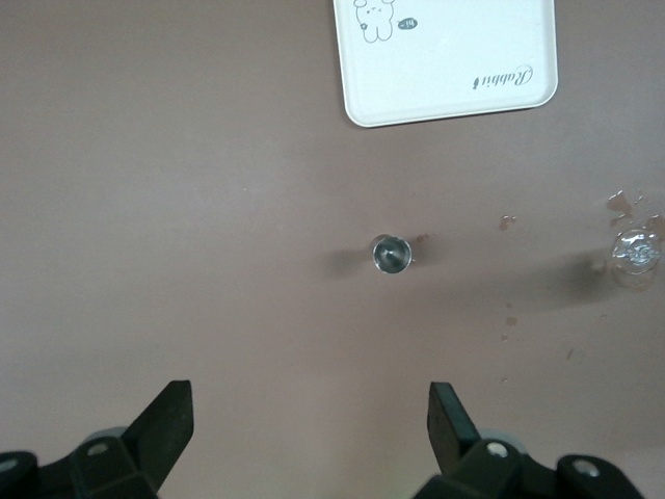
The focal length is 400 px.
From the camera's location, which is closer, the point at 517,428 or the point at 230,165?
the point at 230,165

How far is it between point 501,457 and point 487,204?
55.6 cm

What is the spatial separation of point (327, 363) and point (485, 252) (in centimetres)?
30.3

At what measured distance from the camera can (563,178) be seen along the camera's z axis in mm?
600

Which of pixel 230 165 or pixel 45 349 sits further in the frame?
pixel 45 349

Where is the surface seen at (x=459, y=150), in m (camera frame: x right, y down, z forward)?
(0.185, -0.155, 0.600)

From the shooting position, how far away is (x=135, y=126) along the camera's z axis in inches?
23.85

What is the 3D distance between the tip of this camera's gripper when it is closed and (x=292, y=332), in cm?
48.4

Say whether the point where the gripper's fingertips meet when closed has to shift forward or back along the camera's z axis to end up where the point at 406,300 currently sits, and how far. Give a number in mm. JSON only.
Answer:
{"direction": "forward", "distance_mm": 466}

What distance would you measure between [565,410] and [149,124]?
2.602 feet

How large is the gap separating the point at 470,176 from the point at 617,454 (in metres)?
0.514

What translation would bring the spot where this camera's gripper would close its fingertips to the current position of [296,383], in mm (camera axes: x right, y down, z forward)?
(-53, 147, 487)

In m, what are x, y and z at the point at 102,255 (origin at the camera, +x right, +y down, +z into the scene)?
(-0.369, 0.002, 0.631)

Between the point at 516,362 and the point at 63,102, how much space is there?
0.806m

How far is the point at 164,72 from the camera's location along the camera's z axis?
59.6cm

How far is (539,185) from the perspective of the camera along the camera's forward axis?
0.603 metres

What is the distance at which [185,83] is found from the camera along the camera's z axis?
23.52 inches

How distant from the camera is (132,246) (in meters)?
0.629

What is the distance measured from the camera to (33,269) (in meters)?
0.636

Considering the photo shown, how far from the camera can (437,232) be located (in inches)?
24.27

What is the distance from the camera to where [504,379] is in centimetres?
64.1

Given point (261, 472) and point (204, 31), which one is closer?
point (204, 31)

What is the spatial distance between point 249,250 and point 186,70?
0.283 meters

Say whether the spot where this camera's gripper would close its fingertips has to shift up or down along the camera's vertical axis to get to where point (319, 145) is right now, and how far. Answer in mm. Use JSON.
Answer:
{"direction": "up", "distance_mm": 226}

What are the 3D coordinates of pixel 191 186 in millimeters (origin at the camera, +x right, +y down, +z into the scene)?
(-221, -103, 616)
